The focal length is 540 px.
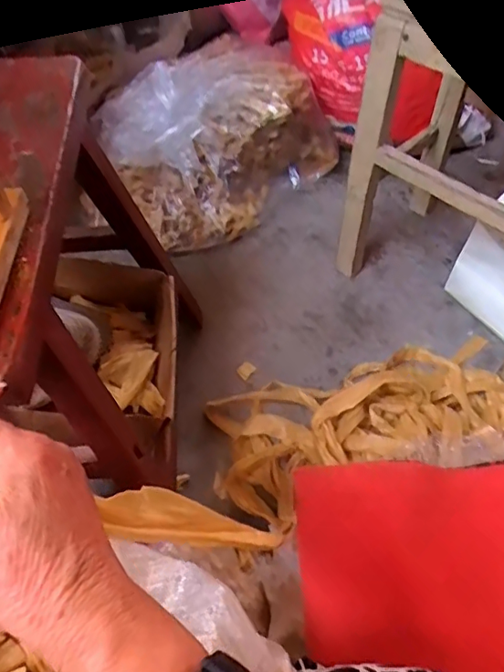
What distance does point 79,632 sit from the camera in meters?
0.207

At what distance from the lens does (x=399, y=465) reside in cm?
51.4

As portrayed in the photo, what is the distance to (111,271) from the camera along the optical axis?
693 mm

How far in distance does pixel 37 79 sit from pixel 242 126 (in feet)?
1.581

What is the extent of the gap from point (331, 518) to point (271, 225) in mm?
611

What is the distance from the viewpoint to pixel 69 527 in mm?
224

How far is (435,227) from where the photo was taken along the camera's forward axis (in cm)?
102.5

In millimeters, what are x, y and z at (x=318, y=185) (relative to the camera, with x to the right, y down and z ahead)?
(125, -283, 1016)

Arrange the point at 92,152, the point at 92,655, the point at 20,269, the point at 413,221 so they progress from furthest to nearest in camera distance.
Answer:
the point at 413,221, the point at 92,152, the point at 20,269, the point at 92,655

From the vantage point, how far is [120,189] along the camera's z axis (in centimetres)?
62.0

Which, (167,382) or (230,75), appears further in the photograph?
(230,75)

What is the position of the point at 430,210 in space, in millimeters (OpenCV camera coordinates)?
(333, -234, 1009)

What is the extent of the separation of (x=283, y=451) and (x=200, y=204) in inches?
19.21

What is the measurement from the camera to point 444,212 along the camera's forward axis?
1.018 metres

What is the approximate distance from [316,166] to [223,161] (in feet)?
0.717

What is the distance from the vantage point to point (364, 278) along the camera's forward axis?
93.8 centimetres

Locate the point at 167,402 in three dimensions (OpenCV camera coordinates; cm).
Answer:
(-9.0, 7.1, 57.8)

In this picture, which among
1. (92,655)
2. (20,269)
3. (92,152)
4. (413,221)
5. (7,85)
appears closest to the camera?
(92,655)

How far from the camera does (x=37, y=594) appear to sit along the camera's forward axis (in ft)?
0.686

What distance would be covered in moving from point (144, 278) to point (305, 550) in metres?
0.389

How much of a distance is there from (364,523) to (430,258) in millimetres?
667

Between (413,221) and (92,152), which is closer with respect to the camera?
(92,152)

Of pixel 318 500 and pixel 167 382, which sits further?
pixel 167 382
